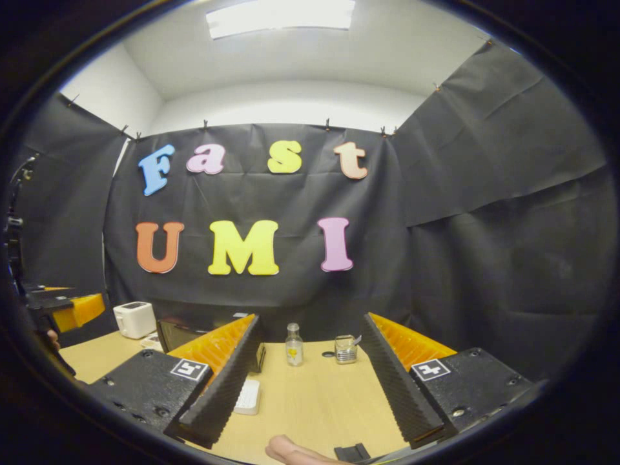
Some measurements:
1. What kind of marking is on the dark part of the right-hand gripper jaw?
It has a small square black-and-white marker, like a printed tag.
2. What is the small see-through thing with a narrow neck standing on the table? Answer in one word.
Bottle
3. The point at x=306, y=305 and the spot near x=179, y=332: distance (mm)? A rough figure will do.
617
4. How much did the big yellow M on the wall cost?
Can't tell from the photo.
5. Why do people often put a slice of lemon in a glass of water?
It gives the water a fresh, slightly sour flavour.
